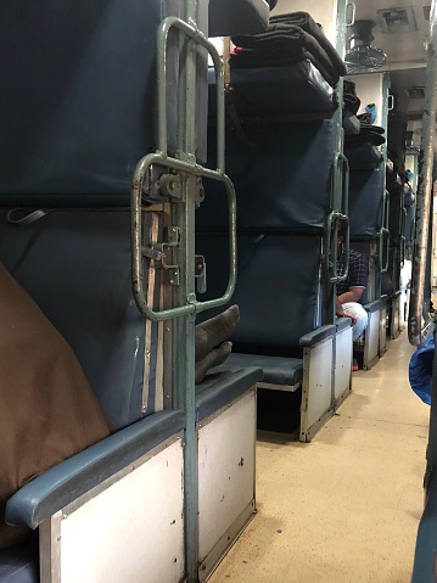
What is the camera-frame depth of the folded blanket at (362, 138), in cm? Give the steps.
Edge pixels: (345, 139), (385, 140)
Actual size parallel to the image plane ≈ 35.9 cm
Size in the image = √((385 - 345)² + (140 - 139)²) = 40 px
Focal length ≈ 540 px
Depth = focal length · actual size / size in the image = 540 · 35.9 / 40 = 484.6 cm
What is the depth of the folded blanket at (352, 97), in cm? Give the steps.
Edge pixels: (352, 81), (351, 114)
Actual size parallel to the image plane ≈ 24.5 cm
Size in the image = √((352 - 351)² + (114 - 81)²) = 33 px
Depth = focal length · actual size / size in the image = 540 · 24.5 / 33 = 400.9 cm
